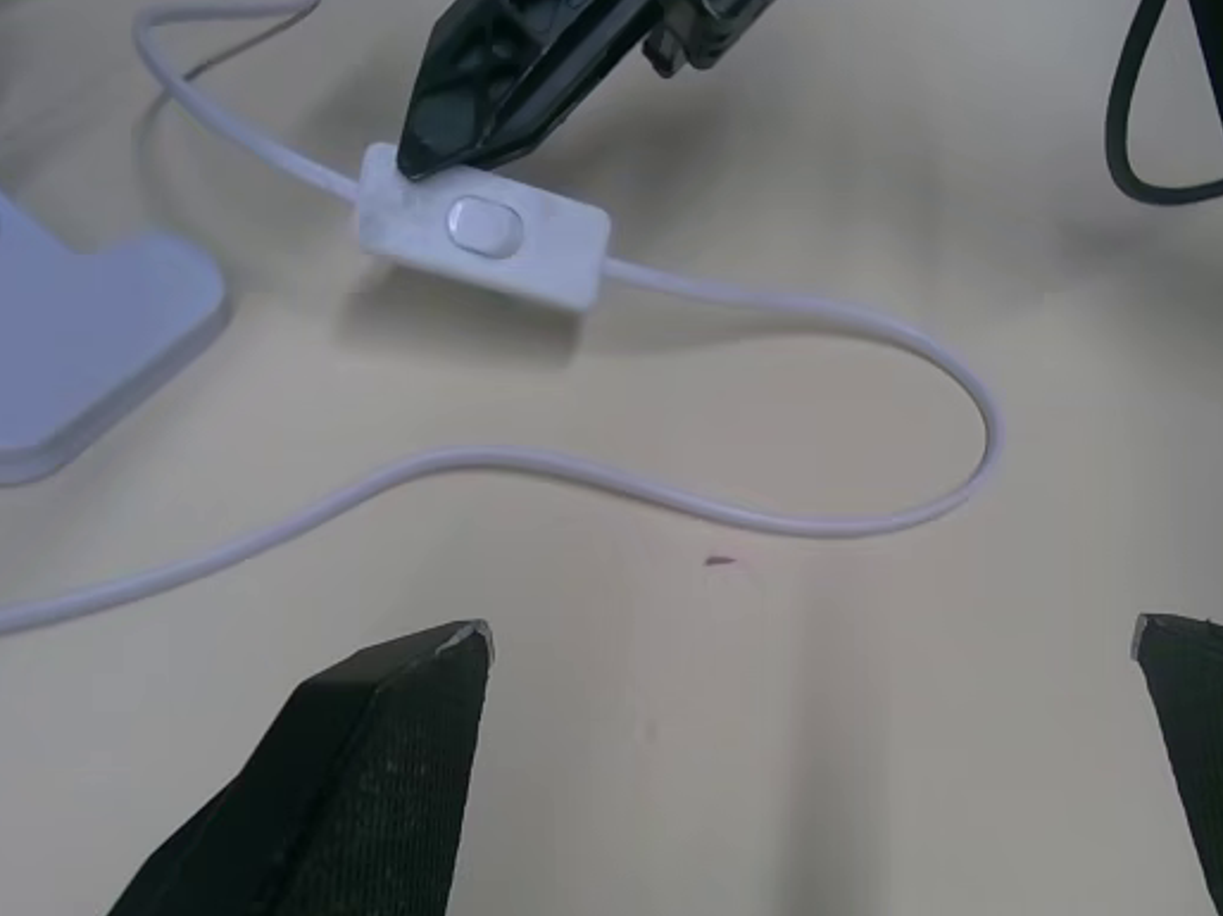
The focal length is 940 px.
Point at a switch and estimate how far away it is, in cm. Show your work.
Location: (484, 222)
Edge pixels: (447, 215), (522, 240)
Size in pixels = sqrt((522 - 447)**2 + (240 - 215)**2) = 79 px
Actual size ~ 1.8 cm
Depth = focal length * actual size / size in pixels = 940 * 1.8 / 79 = 21.4 cm
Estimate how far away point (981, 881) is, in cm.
17.4
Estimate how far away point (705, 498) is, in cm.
21.7
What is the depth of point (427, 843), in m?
0.082
